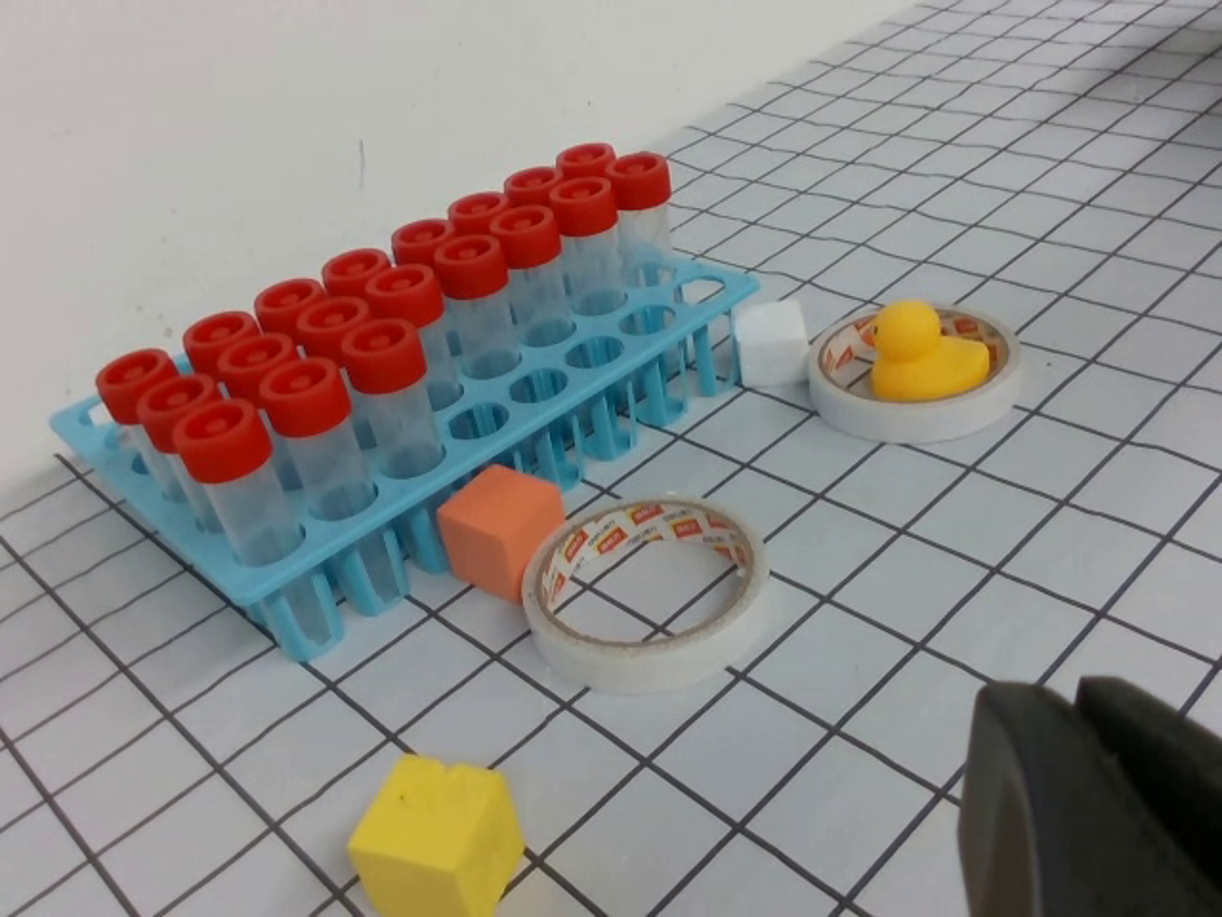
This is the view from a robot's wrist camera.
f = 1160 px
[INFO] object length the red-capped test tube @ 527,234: 6.1 cm
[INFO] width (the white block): 3.3 cm
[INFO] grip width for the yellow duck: 4.7 cm
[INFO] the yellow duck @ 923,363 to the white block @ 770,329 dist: 7.6 cm
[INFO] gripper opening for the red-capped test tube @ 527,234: 2.3 cm
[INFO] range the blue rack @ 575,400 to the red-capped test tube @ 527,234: 7.1 cm
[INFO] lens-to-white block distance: 54.6 cm
